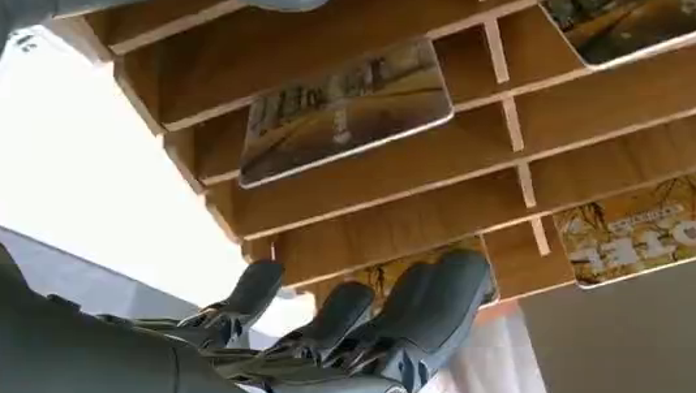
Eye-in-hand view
Prompt: What distance is the spot at pixel (319, 35) from the camera at? Measure in centimetres. Round it.
Response: 17

Prompt: So how far away from us is the spot at pixel (355, 237) in this picture? Measure in centimetres. Round it.
Response: 21

Prompt: What is the distance between the spot at pixel (276, 90) and the spot at pixel (464, 12), measured point to point? Measure in centimetres. Round it.
Response: 6

Prompt: checking depth order, the spot at pixel (694, 243) or the spot at pixel (667, 315) nearer the camera?
Response: spot at pixel (694, 243)

Prompt: What's the z-distance of the spot at pixel (537, 119) from the camera? Measure in centimetres. Round it.
Response: 18

Prompt: how far apart the spot at pixel (694, 243) and the spot at pixel (667, 315)
Measure in centimetres. Round it.
Response: 18

Prompt: Tell me the distance between the camera and the spot at pixel (464, 12). Measure in centimetres. Round it.
Response: 15

Prompt: How far away does the spot at pixel (276, 90) sit from the point where this was shot? Measure in centimetres. Round it.
Response: 16

